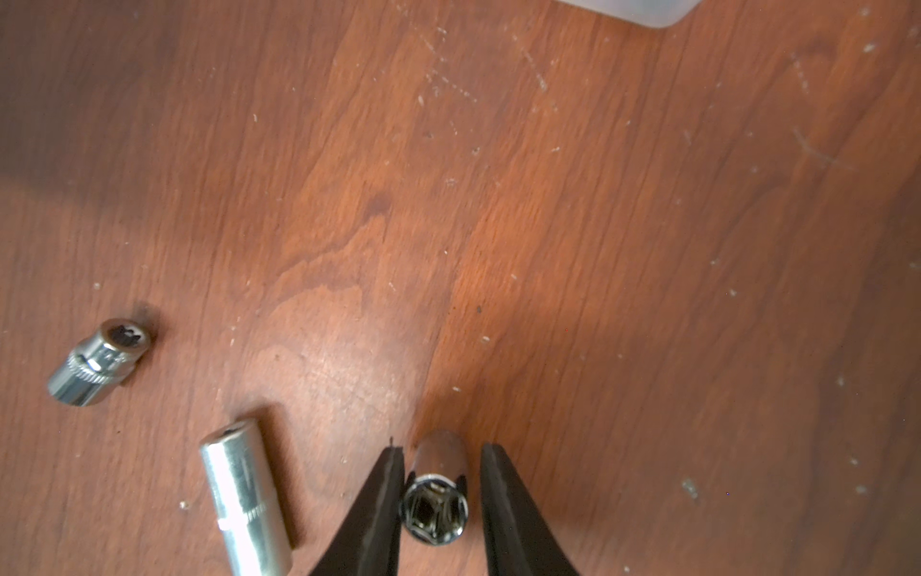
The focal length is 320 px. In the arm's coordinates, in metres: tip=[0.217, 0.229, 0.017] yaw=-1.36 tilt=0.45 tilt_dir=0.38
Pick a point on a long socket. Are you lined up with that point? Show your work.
Long socket: at (246, 498)
Going straight down, the gripper lands at: (447, 467)
Offset right in the image ≈ -0.063 m
Offset up in the image ≈ -0.014 m
Image right, in the arm's axes = (cos(yaw), sin(yaw)) = (cos(-1.36), sin(-1.36)) = (0.209, -0.978)
Image up, in the arm's axes = (-sin(yaw), cos(yaw)) = (0.978, 0.209)
Move = offset right × image right + offset up × image up = -0.063 × (0.209, -0.978) + (-0.014) × (0.978, 0.209) = (-0.027, 0.059) m
New position = tip + move = (0.217, 0.229) + (-0.027, 0.059) = (0.190, 0.288) m
Distance to move = √((-0.027)² + 0.059²) = 0.065 m
Lined up (within 0.02 m)? 0.065 ≥ 0.02, so no
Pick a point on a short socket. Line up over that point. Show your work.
Short socket: at (99, 361)
Going straight down, the gripper lands at: (447, 467)
Offset right in the image ≈ -0.115 m
Offset up in the image ≈ 0.026 m
Image right, in the arm's axes = (cos(yaw), sin(yaw)) = (cos(-1.36), sin(-1.36)) = (0.209, -0.978)
Image up, in the arm's axes = (-sin(yaw), cos(yaw)) = (0.978, 0.209)
Move = offset right × image right + offset up × image up = -0.115 × (0.209, -0.978) + 0.026 × (0.978, 0.209) = (0.001, 0.118) m
New position = tip + move = (0.217, 0.229) + (0.001, 0.118) = (0.218, 0.347) m
Distance to move = √(0.001² + 0.118²) = 0.118 m
Already lined up (within 0.02 m)? 0.118 ≥ 0.02, so no
